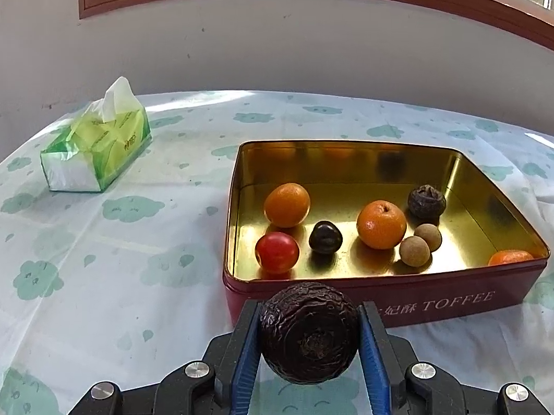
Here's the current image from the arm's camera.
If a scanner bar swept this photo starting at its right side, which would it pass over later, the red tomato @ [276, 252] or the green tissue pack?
the green tissue pack
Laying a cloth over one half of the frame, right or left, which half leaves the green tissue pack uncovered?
right
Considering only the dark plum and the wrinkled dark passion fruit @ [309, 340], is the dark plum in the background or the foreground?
the background
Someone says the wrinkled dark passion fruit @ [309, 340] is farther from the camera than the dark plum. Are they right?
no
